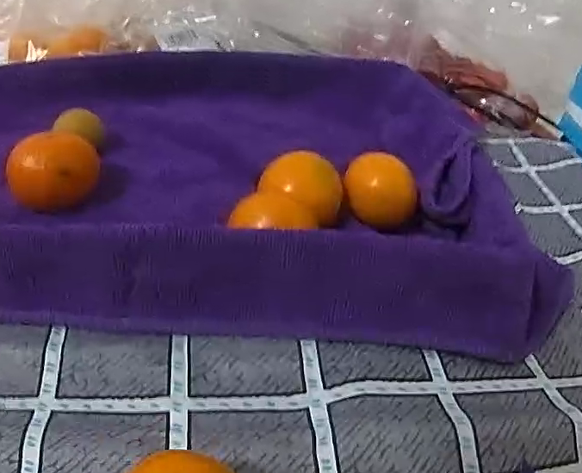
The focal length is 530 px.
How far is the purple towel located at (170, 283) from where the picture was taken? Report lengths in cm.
Roughly 16.2 cm.
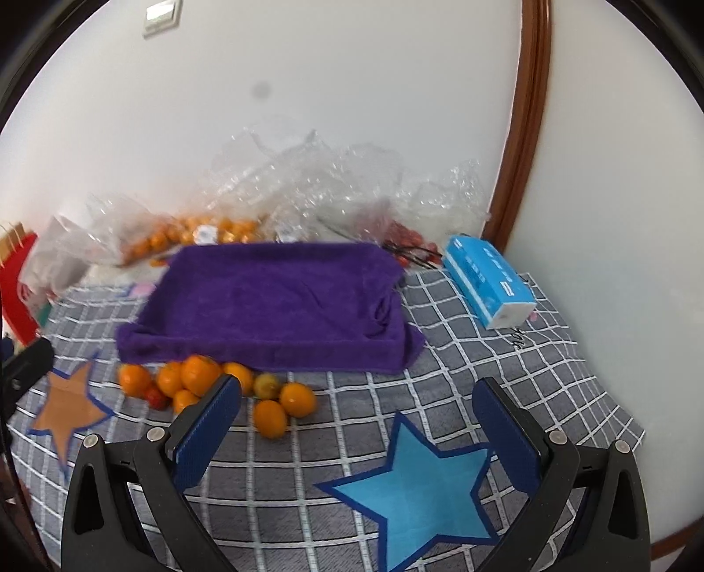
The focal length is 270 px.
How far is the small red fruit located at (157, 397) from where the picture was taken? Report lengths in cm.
Roughly 20.9 cm.
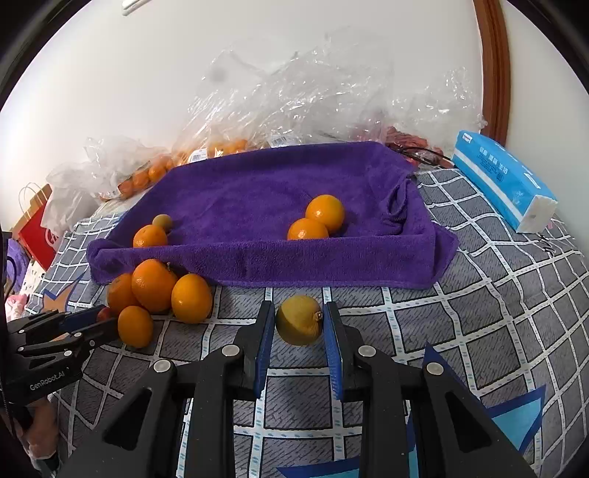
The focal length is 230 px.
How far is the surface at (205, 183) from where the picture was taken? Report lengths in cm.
Roughly 31.1 cm.
